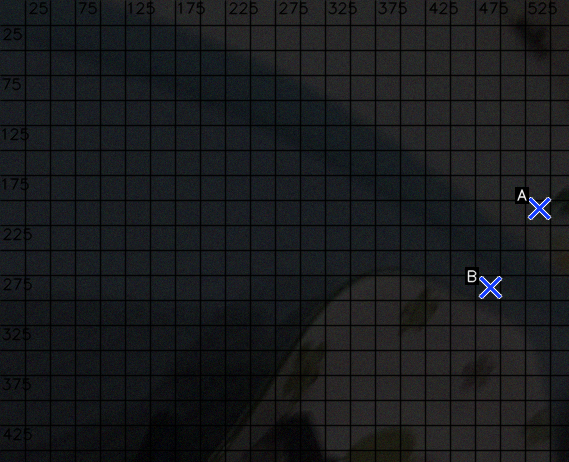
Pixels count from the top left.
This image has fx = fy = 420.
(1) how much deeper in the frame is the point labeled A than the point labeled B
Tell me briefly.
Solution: About 9 centimetres.
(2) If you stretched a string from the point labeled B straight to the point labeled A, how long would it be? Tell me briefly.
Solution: About 15 centimetres apart.
